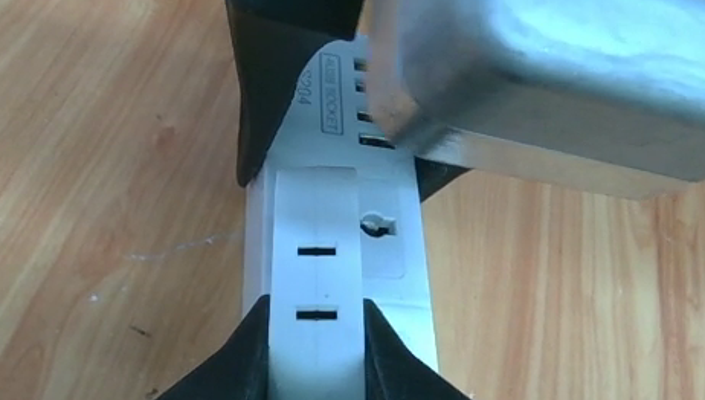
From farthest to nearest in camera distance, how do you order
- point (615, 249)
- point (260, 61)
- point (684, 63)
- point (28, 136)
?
1. point (615, 249)
2. point (28, 136)
3. point (260, 61)
4. point (684, 63)

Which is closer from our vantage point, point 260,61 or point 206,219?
point 260,61

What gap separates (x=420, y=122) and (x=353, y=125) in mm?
138

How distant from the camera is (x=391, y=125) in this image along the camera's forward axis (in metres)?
0.07

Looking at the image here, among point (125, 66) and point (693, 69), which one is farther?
point (125, 66)

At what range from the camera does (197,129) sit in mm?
232

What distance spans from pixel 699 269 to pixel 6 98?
266mm

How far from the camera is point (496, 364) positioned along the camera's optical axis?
0.712ft

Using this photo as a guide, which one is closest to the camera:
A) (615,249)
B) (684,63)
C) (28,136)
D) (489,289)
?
(684,63)

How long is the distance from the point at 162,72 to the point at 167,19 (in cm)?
2.7

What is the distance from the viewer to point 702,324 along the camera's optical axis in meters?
0.25

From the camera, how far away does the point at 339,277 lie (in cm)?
11.8

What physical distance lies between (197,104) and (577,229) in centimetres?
15.2

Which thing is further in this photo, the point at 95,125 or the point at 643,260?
the point at 643,260

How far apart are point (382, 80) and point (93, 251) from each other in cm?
15.4

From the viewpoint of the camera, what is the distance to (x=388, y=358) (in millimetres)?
106

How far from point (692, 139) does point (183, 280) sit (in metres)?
0.16

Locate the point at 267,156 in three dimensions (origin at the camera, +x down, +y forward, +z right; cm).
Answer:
(-1.2, 18.8, -2.4)

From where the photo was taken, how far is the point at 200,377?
9.5cm

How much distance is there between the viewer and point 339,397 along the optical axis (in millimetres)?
107

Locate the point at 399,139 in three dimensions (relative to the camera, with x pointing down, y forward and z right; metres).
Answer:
(-0.006, 0.071, 0.005)

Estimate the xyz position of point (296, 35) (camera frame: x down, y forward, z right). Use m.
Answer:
(-0.033, 0.134, -0.011)

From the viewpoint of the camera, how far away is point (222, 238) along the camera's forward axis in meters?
0.21
